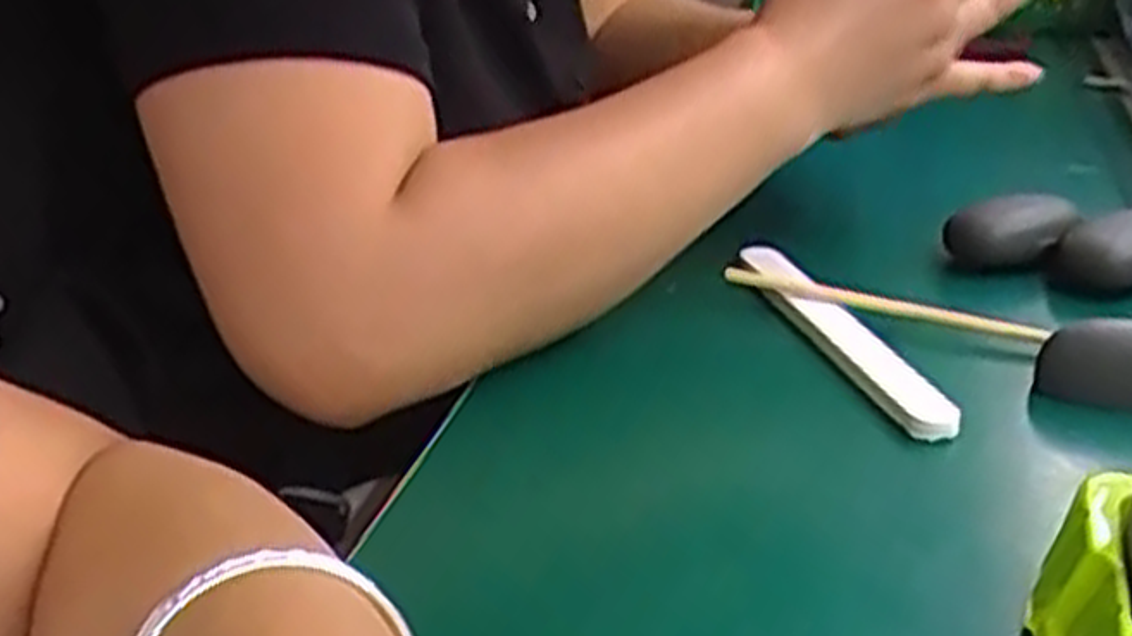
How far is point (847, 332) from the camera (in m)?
0.516
